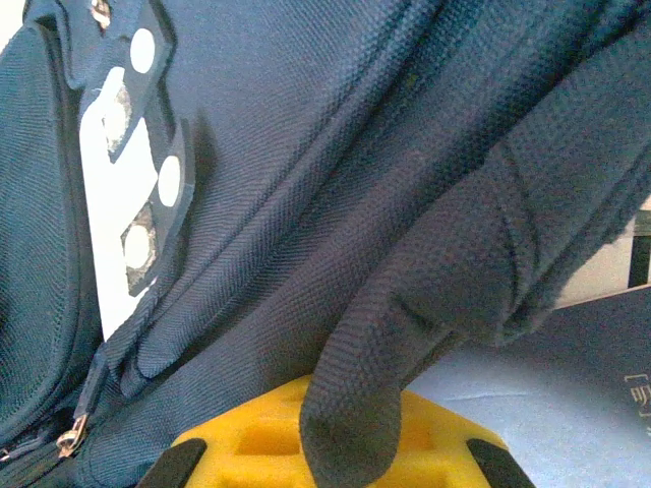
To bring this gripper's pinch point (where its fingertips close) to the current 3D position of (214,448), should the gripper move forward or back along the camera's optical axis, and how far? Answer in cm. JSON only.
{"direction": "back", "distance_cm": 3.3}

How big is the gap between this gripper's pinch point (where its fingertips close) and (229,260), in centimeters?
4.2

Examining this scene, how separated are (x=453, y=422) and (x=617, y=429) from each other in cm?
6.1

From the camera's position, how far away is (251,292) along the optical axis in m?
0.107

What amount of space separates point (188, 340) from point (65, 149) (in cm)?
12.1

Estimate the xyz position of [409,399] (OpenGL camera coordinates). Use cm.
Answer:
(1.6, -2.8, -7.5)

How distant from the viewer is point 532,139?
0.061 meters

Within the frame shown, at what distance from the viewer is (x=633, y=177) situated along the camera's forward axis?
0.064 metres

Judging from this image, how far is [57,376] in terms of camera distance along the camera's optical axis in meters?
0.163

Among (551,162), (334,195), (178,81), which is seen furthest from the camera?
(178,81)

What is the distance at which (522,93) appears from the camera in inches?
2.57

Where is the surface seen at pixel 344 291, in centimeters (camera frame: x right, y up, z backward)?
(0.4, -0.9, -8.0)

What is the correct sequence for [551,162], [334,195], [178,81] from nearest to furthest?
[551,162], [334,195], [178,81]

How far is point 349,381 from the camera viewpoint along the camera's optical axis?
61 millimetres

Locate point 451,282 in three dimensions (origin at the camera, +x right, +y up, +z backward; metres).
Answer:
(0.019, -0.005, -0.061)

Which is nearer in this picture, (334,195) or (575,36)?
(575,36)

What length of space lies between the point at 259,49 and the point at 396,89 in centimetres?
4.6

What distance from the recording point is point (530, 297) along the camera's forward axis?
6.7 centimetres

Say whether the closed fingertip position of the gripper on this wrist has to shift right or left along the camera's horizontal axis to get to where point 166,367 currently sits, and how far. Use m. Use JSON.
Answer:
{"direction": "left", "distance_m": 0.051}

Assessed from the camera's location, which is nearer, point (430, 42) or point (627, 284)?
point (430, 42)

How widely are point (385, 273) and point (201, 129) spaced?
0.084 meters

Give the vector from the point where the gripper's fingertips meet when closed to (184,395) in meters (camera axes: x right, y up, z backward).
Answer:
(-0.039, -0.005, -0.013)

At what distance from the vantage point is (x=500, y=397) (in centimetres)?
11.3

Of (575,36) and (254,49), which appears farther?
(254,49)

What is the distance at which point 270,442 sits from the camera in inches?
2.79

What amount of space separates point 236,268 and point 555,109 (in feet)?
0.251
